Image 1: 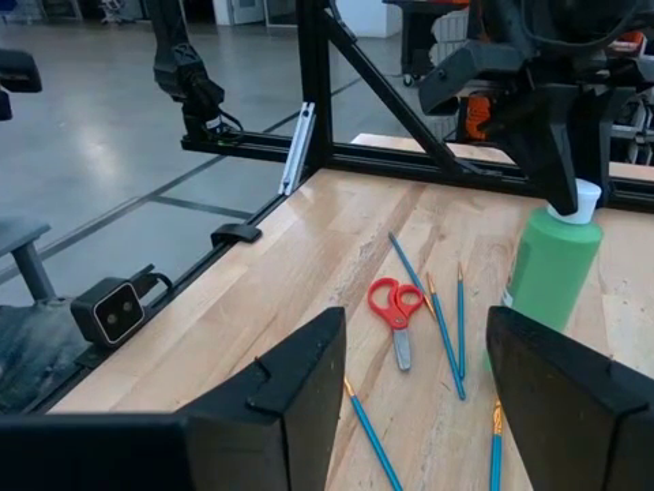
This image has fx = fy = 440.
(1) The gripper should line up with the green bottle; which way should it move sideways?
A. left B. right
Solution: B
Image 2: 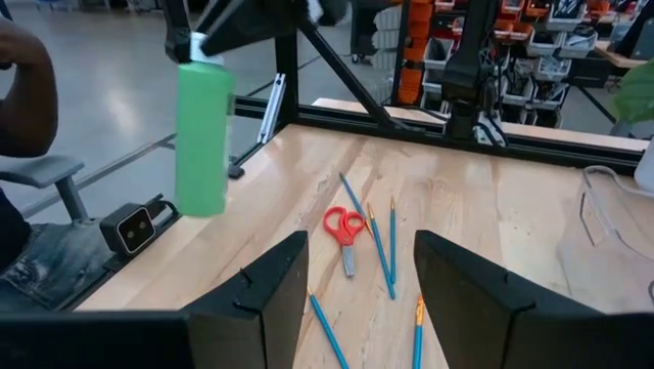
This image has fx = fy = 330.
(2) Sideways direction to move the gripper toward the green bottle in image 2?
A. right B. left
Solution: B
